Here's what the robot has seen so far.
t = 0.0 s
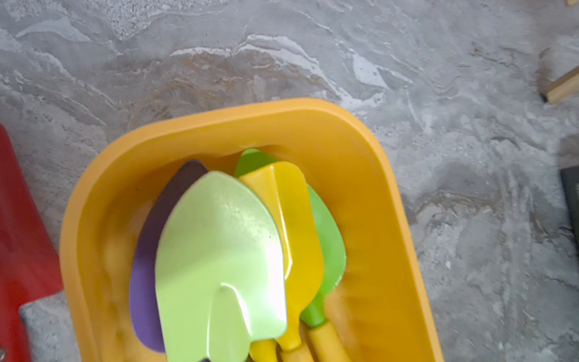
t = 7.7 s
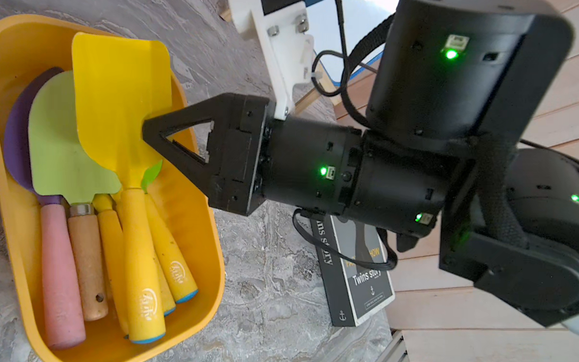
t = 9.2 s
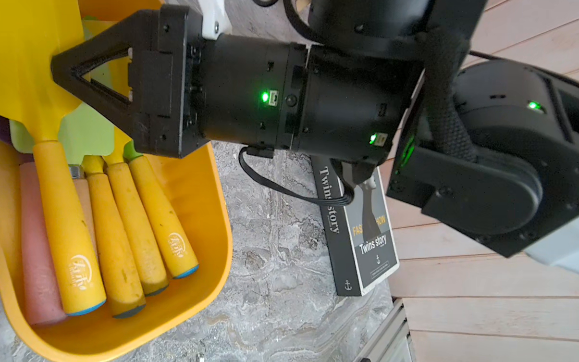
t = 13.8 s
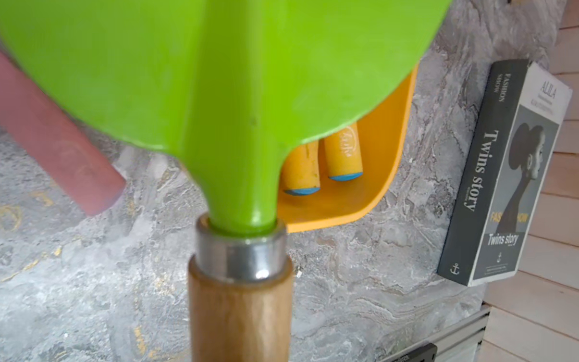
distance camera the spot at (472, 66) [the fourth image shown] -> Looks like 17.0 inches.
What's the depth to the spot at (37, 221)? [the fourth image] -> 6.0 inches, roughly.
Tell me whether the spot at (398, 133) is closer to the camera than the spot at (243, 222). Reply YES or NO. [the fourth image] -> NO
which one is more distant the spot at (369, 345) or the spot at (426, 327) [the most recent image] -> The spot at (426, 327), by depth.
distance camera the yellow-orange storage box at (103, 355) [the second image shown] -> Looks like 8.0 inches.
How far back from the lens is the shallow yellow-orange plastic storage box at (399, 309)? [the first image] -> Close to 7.7 inches.
